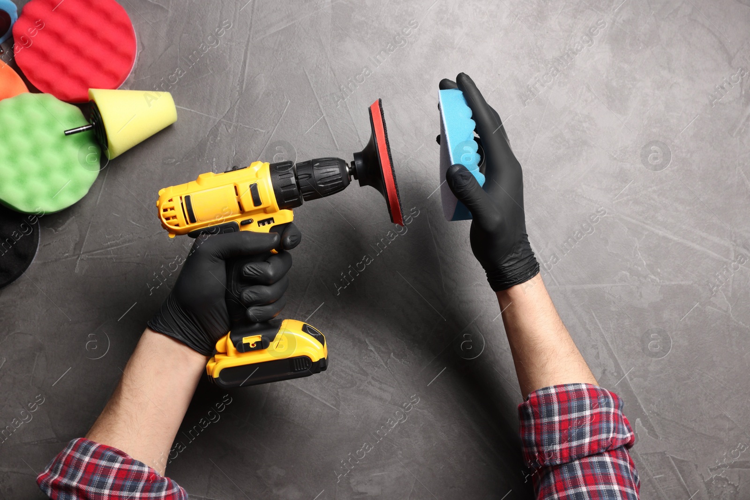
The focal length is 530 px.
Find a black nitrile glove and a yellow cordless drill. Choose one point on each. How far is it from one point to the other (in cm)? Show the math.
Black nitrile glove: at (493, 197), depth ≈ 50.4 cm
Yellow cordless drill: at (271, 213), depth ≈ 48.4 cm
Offset in the image plane ≈ 20.8 cm
Depth offset = 50.4 - 48.4 = 2.0 cm
Total distance = √(offset in the image plane² + depth offset²) = √(20.8² + 2.0²) = 20.9 cm
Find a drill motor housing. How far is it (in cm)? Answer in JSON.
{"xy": [247, 196], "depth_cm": 46.9}
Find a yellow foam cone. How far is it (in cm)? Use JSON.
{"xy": [131, 116], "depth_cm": 56.9}
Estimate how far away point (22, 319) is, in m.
0.595
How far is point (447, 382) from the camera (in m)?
0.585
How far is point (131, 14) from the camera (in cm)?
60.7
